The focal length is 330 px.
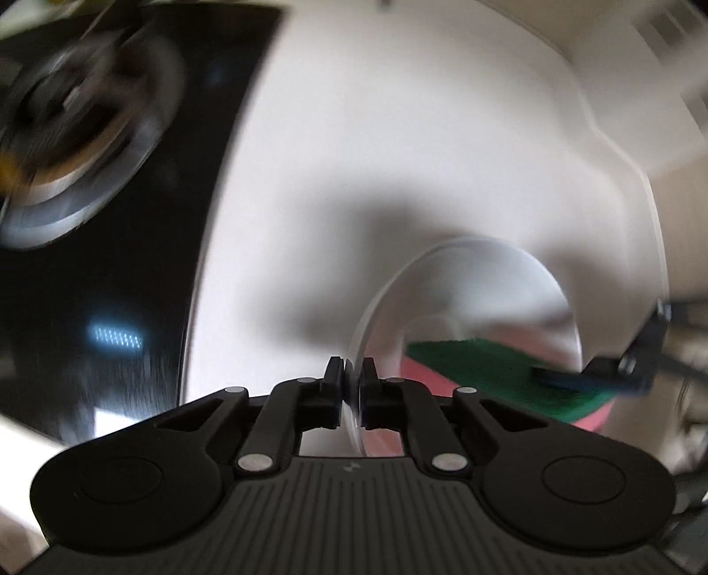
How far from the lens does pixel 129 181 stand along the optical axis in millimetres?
156

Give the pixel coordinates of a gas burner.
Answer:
[67,133]

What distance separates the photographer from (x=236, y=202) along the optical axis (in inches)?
7.12

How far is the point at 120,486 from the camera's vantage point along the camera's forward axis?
43mm

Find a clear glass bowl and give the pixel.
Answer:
(469, 283)

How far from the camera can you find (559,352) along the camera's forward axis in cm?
17.4

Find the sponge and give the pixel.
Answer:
(487,372)

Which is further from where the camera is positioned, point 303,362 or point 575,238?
point 575,238

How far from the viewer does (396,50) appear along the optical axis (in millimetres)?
243

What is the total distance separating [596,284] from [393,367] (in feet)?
0.84

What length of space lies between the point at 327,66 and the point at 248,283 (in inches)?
7.13

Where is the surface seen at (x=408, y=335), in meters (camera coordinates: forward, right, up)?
(0.188, 0.031, -0.027)

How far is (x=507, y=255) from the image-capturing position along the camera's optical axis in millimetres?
171

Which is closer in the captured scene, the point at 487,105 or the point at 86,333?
the point at 86,333

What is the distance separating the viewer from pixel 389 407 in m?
0.09

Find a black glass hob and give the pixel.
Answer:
[111,221]

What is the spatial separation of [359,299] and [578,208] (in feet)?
0.89

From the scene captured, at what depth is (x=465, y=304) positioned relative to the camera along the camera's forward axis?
0.19 meters

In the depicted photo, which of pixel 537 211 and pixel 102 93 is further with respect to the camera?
pixel 537 211

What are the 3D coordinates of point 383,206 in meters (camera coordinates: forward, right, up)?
(0.210, 0.019, 0.053)

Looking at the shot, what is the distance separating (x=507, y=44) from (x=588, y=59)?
0.13 meters
